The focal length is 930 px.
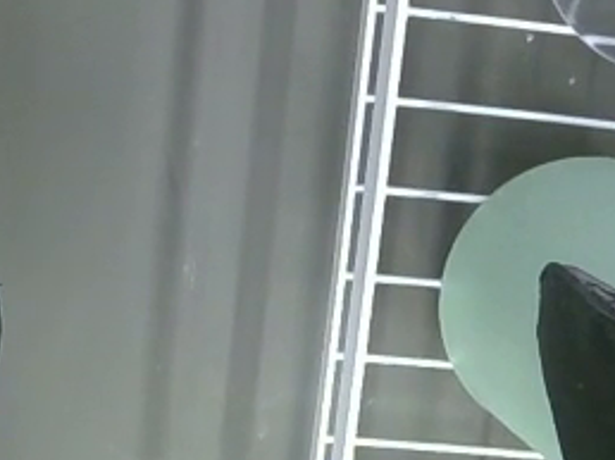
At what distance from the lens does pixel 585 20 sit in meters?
0.255

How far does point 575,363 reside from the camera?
13.3 centimetres

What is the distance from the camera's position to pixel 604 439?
12.3 centimetres

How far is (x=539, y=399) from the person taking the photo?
0.732 feet

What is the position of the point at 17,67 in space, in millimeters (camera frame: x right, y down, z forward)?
(-96, -54, 301)

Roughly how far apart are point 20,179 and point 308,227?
99 mm

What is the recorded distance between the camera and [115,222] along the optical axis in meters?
0.316

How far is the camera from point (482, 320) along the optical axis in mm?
258

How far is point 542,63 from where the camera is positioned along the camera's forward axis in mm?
321

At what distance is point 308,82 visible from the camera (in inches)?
12.34

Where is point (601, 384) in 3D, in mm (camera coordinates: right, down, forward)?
(38, 20, 123)

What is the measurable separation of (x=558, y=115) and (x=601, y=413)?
0.213 metres

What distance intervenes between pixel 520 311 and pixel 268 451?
0.450 ft

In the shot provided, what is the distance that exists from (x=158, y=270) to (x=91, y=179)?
3.9 cm

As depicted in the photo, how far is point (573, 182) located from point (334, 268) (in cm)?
9.1

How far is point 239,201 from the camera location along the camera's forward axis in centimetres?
31.9

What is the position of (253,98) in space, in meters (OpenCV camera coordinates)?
(-0.018, -0.044, 0.312)

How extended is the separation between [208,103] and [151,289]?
0.221ft
